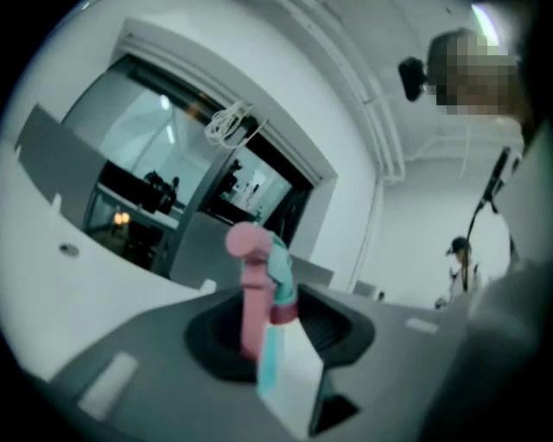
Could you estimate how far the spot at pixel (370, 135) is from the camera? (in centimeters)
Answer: 139.7 cm
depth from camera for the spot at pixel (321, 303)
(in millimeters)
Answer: 76 mm
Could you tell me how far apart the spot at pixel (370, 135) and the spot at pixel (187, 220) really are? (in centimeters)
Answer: 229.9 cm
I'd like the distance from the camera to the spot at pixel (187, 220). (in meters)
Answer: 0.640 m
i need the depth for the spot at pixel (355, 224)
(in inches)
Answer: 53.0 in
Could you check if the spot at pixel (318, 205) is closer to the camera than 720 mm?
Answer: No
